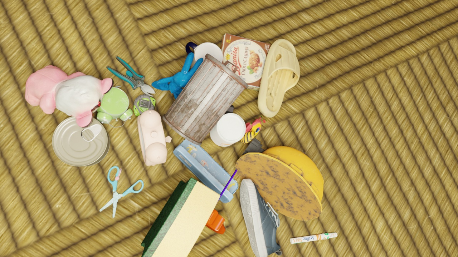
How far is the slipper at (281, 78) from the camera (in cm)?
96.1
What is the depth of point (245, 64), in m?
0.964
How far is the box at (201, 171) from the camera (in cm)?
91.1
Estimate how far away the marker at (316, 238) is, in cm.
96.9
